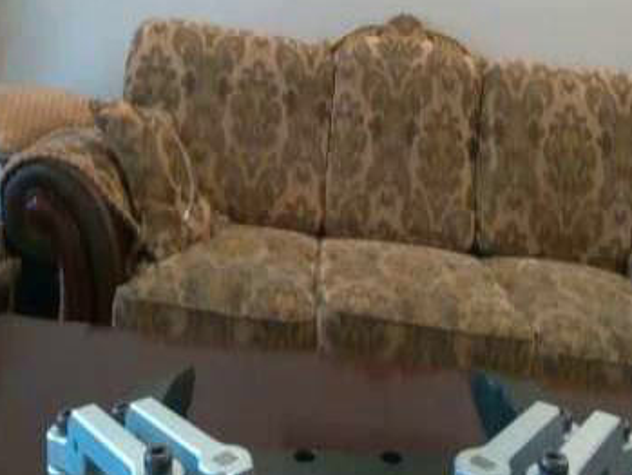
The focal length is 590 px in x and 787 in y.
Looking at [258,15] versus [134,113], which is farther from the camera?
[258,15]

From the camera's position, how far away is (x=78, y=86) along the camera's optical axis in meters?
2.334

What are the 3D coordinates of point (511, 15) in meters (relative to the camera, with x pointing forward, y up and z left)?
(2.274, 0.653, -0.762)

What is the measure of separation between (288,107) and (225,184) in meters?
0.298

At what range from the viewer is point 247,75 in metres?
2.046

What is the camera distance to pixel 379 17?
2.283 m

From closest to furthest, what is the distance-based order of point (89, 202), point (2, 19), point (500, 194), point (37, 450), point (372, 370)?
point (37, 450)
point (372, 370)
point (89, 202)
point (500, 194)
point (2, 19)

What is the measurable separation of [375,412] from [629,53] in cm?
191.1

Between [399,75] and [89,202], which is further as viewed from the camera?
[399,75]

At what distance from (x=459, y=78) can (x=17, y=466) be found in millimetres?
1715

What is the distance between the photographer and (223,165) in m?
2.029

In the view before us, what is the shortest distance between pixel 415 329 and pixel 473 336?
144 mm

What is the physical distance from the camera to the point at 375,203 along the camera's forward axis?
2040 mm

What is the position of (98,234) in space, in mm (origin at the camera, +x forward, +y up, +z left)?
(1534, 8, 570)

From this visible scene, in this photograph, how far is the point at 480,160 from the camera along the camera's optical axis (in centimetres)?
205.7

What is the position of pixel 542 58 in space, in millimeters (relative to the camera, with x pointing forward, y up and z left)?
(2299, 529, -888)

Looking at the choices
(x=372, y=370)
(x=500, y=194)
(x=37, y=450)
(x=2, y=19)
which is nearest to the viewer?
(x=37, y=450)

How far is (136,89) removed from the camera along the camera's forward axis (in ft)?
6.629

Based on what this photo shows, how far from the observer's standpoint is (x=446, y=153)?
205.2cm

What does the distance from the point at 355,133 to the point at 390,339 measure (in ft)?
2.402

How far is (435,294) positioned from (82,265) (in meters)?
0.927

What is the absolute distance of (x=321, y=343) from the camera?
4.967 feet

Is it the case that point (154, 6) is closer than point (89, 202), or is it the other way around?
point (89, 202)
